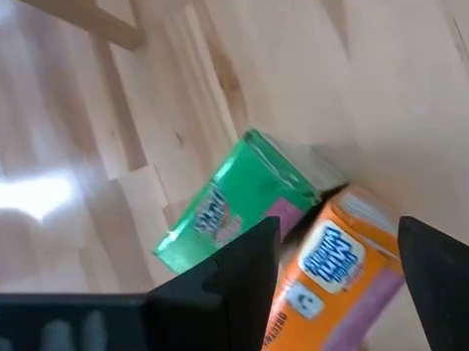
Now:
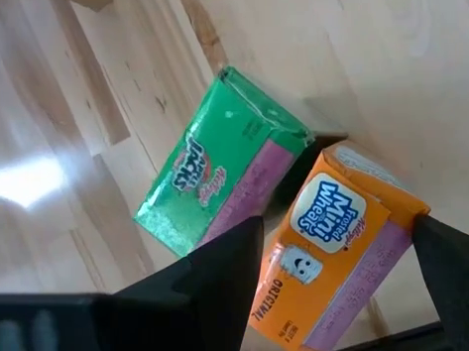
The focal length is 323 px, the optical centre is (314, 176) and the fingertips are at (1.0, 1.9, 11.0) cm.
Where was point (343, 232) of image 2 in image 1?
[344, 275]
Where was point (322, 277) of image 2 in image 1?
[322, 314]
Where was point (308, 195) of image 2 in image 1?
[315, 239]
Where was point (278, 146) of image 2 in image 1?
[289, 203]
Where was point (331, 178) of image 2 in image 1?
[335, 225]
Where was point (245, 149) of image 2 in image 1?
[260, 202]
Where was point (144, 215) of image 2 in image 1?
[164, 250]
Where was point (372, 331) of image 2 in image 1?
out of view
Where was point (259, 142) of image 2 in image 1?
[273, 198]
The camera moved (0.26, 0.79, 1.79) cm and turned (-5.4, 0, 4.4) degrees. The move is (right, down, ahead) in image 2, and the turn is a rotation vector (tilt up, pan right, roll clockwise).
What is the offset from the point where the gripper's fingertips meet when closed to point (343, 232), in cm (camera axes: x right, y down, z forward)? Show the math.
Same point in image 1: (344, 275)
Lens distortion: small
Without the rotation = (344, 275) rotated by (5.4, 0, -4.4) degrees = (349, 240)
Disparity in y = 240 - 232 = 8 px, too small to triangulate
Depth ≈ 10.4 cm
Right of the camera = (x - centre x) × depth / focal length = (343 - 314) × 10.4 / 323 = 0.9 cm
Down from the camera = (y - centre y) × depth / focal length = (232 - 176) × 10.4 / 323 = 1.8 cm
Offset = (right, down, depth) - fingertips = (0.9, 1.8, 10.4) - (1.0, 1.9, 11.0) = (-0.1, -0.1, -0.6) cm
Would the fingertips close on that exact spot? yes
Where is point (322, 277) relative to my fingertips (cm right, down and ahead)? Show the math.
Same point in image 1: (322, 314)
Lens distortion: small
Without the rotation = (322, 314) rotated by (5.4, 0, -4.4) degrees = (331, 278)
Disparity in x = 331 - 322 = 9 px, too small to triangulate
Depth ≈ 10.6 cm
Right of the camera = (x - centre x) × depth / focal length = (322 - 314) × 10.6 / 323 = 0.3 cm
Down from the camera = (y - centre y) × depth / focal length = (277 - 176) × 10.6 / 323 = 3.3 cm
Offset = (right, down, depth) - fingertips = (0.3, 3.3, 10.6) - (1.0, 1.9, 11.0) = (-0.7, 1.4, -0.4) cm
Would the fingertips close on that exact spot? maybe
